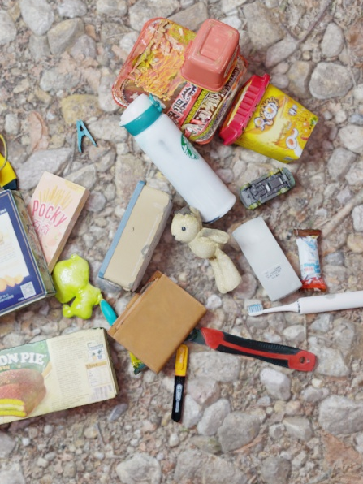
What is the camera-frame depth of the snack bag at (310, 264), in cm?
119.6
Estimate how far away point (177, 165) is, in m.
1.13
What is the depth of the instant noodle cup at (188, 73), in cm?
122.1
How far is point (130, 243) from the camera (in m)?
1.16
